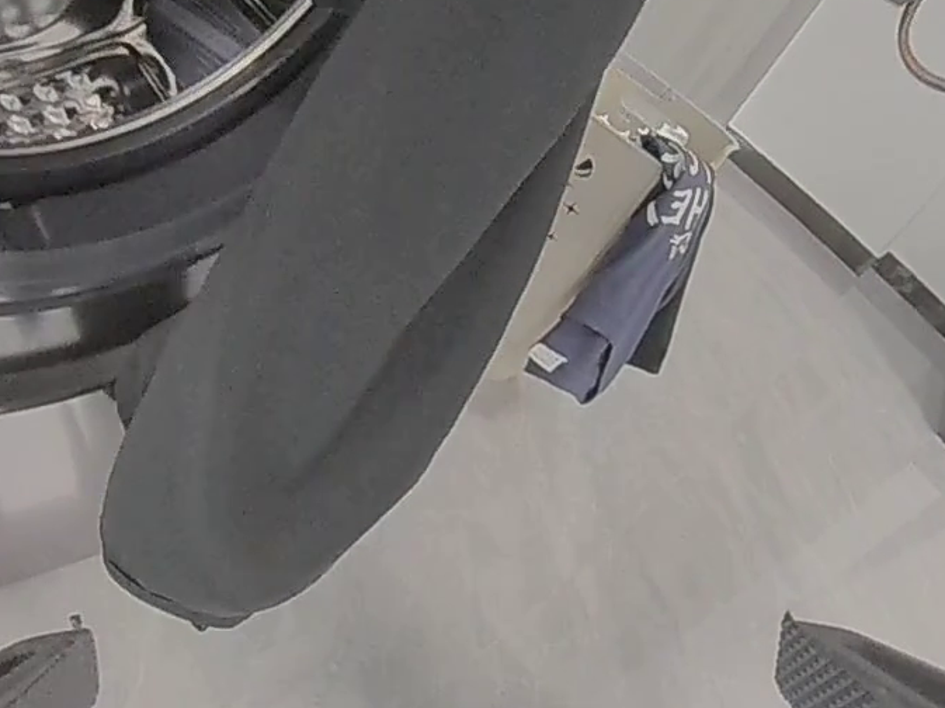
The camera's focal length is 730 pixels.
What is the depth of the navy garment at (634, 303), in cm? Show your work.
Physical size ≈ 25.8 cm
Edges: (567, 394), (713, 199)
Size in pixels = √((713 - 567)² + (394 - 199)²) = 244 px
Distance from the camera = focal length × physical size / size in pixels = 730 × 25.8 / 244 = 77.2 cm
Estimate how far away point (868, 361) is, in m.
1.741
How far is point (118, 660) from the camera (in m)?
0.468
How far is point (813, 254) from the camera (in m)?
2.149
